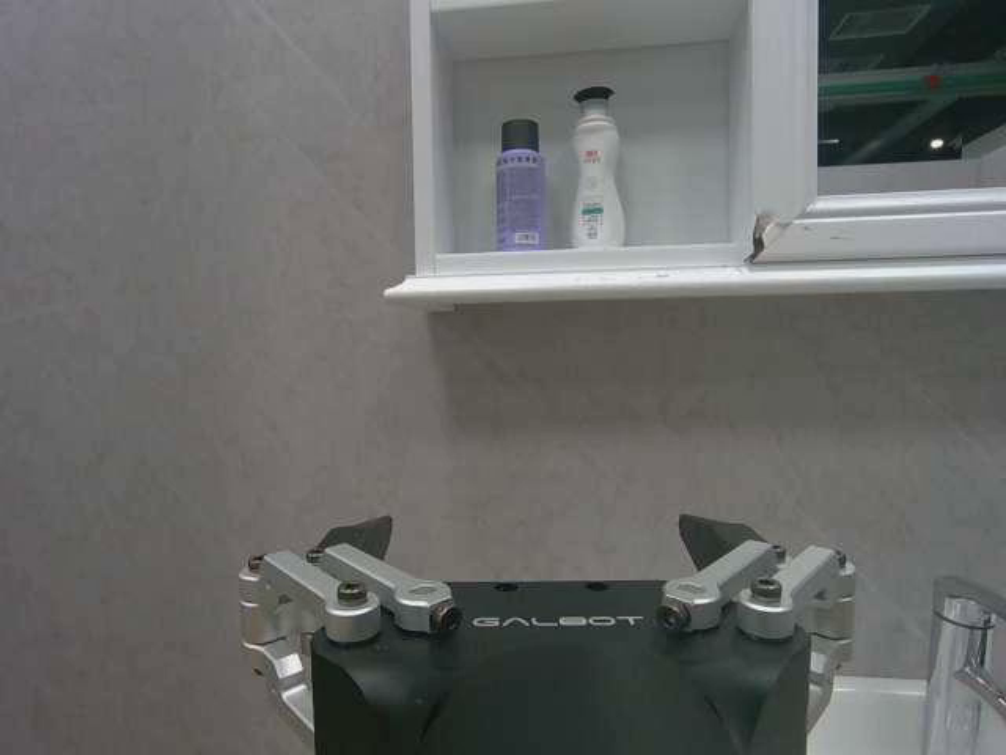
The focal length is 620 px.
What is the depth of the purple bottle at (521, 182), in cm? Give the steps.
Physical size: about 12.0 cm
Edges: (521, 120), (521, 249)
Size in the image = 249 - 120 = 129 px
Depth = focal length * physical size / size in the image = 620 * 12.0 / 129 = 57.7 cm
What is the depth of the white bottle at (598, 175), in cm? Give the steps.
Physical size: about 13.9 cm
Edges: (598, 87), (598, 246)
Size in the image = 246 - 87 = 159 px
Depth = focal length * physical size / size in the image = 620 * 13.9 / 159 = 54.2 cm
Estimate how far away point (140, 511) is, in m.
0.677
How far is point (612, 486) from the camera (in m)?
0.616
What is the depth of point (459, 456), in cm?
63.2
